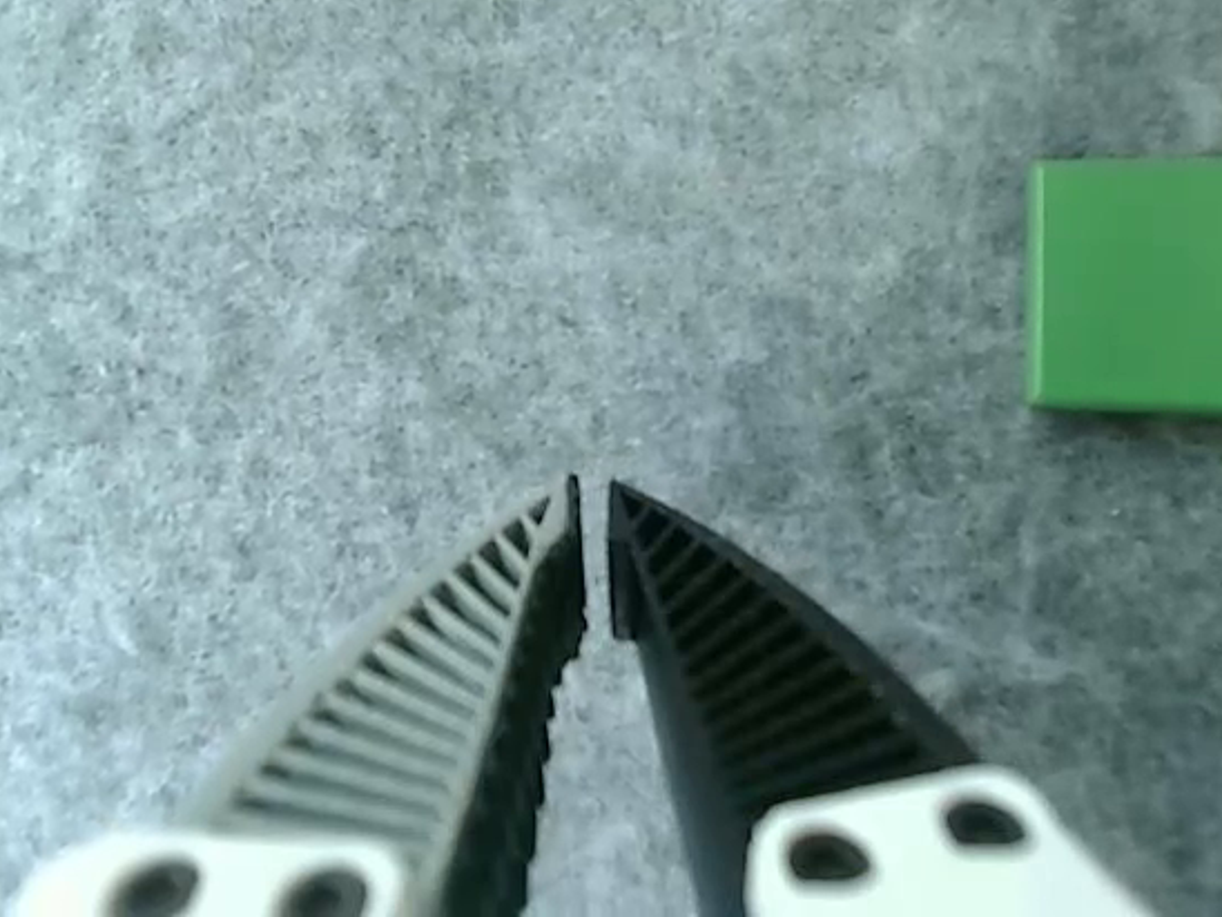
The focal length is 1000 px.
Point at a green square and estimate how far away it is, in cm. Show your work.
Pixel: (1171, 282)
Edge pixels: (1172, 159), (1172, 411)
Apparent size = 411 − 159 = 252 px
Real size ≈ 3.3 cm
Depth = focal length × real size / apparent size = 1000 × 3.3 / 252 = 13.1 cm
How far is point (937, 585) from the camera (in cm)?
13.9
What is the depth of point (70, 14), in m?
0.18
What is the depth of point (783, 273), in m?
0.15
